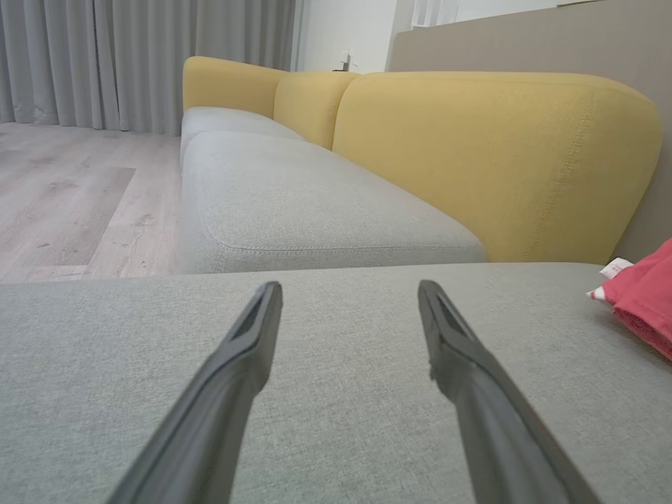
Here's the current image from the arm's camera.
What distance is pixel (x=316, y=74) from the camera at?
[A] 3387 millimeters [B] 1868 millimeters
[B]
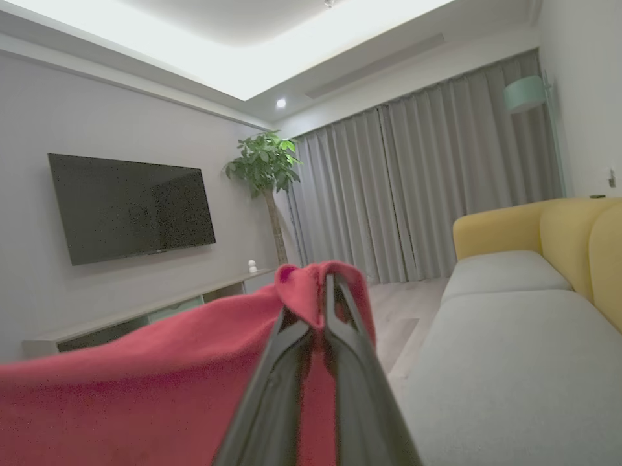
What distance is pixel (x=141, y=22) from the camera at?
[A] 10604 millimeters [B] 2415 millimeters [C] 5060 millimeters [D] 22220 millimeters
[B]
